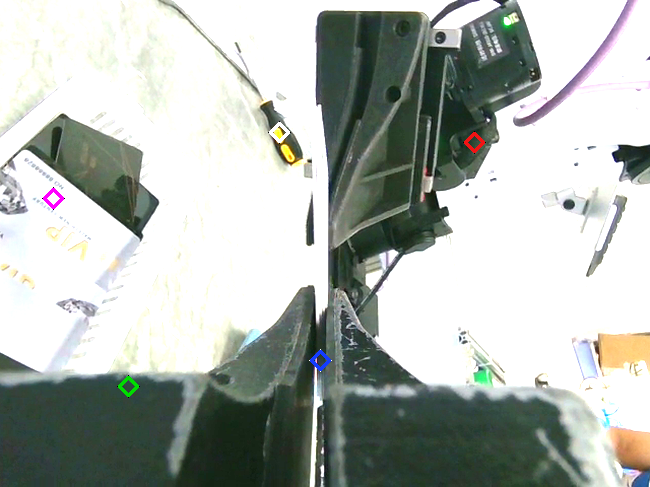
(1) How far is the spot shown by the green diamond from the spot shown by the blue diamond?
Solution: About 6.9 cm.
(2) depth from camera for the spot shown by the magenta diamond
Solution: Somewhere near 26.7 cm.
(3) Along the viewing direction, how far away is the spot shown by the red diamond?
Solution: Looks like 34.9 cm.
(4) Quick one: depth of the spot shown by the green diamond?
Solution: Its depth is about 3.4 cm.
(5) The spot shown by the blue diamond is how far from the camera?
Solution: It's about 10.0 cm away.
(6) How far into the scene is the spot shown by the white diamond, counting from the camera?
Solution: I'd estimate 53.2 cm.
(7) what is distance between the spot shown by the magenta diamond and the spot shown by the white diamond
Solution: Best guess: 30.5 cm.
